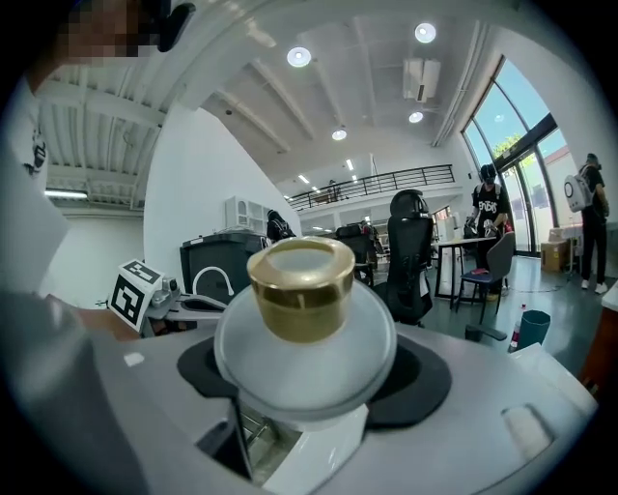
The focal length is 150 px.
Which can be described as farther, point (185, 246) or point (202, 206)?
point (202, 206)

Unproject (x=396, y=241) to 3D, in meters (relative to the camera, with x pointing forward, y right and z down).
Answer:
(0.709, 0.470, -0.028)

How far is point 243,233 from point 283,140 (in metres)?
6.174

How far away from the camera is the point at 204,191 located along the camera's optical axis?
173.6 centimetres

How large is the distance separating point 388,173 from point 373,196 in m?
1.139

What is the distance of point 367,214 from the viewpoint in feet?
19.568

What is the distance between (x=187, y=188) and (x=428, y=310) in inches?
106.89

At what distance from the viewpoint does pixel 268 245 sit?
122.4cm

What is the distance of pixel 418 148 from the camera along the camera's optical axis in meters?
4.238

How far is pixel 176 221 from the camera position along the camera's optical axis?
51.31 inches

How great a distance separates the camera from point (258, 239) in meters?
1.063

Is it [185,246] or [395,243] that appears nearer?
[395,243]

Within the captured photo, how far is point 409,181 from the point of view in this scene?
180.24 inches

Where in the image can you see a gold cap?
[301, 282]

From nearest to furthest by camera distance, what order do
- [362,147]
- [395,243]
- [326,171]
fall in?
[395,243] → [362,147] → [326,171]

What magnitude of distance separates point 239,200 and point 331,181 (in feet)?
17.821

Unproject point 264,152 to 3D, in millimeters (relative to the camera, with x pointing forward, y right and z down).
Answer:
(5745, -2023, -4266)

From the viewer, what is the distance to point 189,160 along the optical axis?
4.831 feet

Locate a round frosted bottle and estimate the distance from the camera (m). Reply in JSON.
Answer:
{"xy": [305, 340], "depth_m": 0.065}
